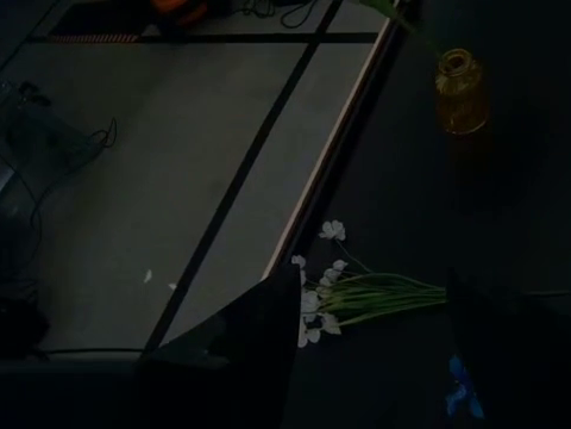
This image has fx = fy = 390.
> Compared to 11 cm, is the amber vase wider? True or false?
false
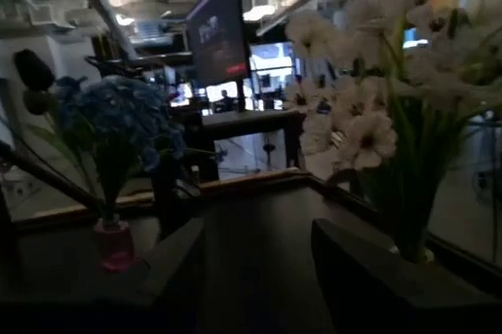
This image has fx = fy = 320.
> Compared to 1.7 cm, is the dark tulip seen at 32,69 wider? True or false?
true
